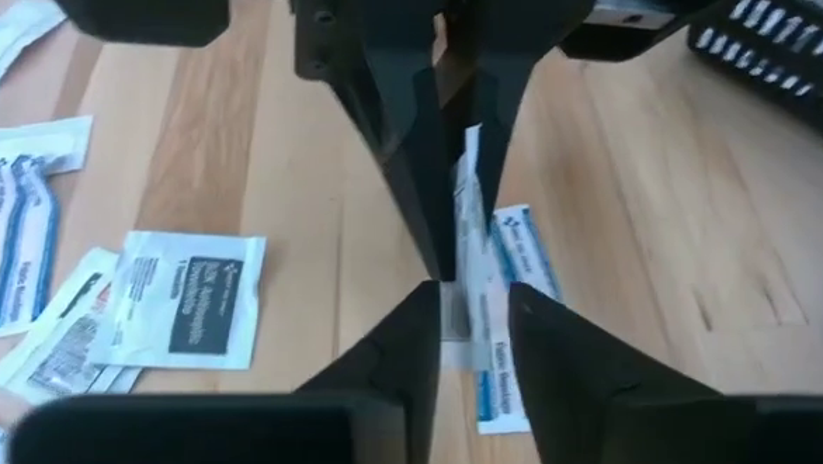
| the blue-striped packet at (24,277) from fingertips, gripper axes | Left by 17 centimetres / down by 3 centimetres / forward by 6 centimetres |
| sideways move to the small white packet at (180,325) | Left by 10 centimetres |
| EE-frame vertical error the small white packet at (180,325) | Down by 4 centimetres |
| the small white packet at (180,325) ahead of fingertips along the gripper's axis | 5 centimetres |
